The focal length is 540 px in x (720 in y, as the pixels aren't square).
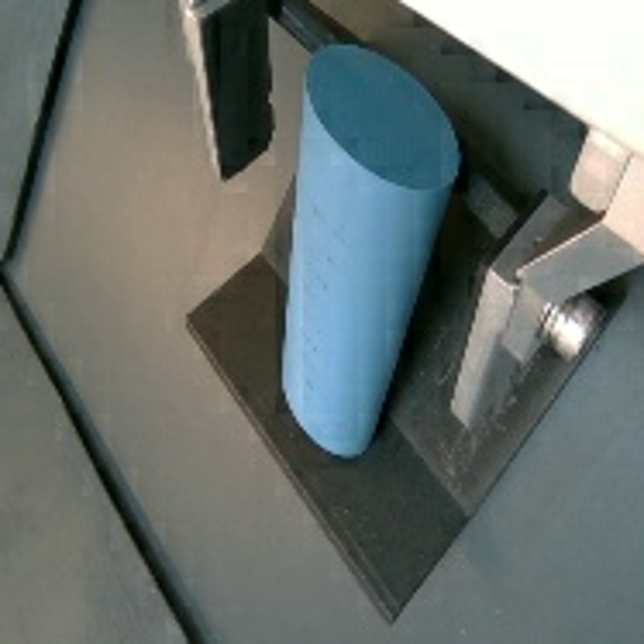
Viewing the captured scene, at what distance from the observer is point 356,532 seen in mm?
186

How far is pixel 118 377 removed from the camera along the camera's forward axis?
0.998ft

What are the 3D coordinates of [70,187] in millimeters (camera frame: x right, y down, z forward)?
(-149, -59, 319)

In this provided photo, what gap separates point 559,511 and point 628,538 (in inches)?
0.83

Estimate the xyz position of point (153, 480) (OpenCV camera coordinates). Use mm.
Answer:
(-93, 66, 293)

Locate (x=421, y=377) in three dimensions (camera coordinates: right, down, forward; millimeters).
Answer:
(37, 15, 198)

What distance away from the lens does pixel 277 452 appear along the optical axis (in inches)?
7.81

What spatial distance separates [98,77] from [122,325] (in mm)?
103

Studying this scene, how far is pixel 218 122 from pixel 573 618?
16.7 cm

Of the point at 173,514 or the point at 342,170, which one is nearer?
the point at 342,170

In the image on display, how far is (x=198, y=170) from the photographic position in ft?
0.861

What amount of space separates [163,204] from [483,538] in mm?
194

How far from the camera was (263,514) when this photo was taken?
25.1cm

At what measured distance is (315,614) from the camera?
0.779ft

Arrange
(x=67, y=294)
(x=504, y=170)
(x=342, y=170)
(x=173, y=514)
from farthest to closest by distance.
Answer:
(x=67, y=294)
(x=173, y=514)
(x=504, y=170)
(x=342, y=170)

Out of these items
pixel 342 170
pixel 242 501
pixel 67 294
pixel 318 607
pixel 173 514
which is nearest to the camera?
pixel 342 170

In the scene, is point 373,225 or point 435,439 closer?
point 373,225

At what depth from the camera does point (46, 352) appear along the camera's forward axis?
344 mm

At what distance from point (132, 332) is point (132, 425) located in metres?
0.040

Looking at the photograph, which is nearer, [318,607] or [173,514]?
[318,607]

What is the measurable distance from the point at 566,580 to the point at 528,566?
13 millimetres

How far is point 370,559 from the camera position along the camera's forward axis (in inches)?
7.18

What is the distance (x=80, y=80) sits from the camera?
309 millimetres
